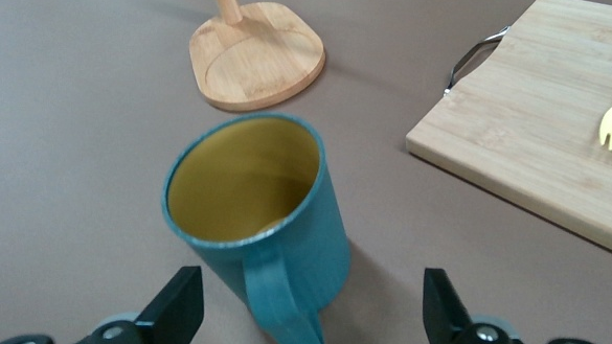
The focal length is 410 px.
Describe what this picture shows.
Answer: A blue mug with a yellowish inside stands between two black gripper fingers on a grey-brown surface, with a rounded wooden base and a wooden board with a metal handle nearby.
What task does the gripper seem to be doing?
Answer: Reaching for a mug
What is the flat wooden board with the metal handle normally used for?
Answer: Cutting or serving food
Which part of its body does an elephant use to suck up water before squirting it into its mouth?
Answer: An elephant uses its trunk.
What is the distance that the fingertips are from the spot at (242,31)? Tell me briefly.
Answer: My estimate: 0.387 metres.
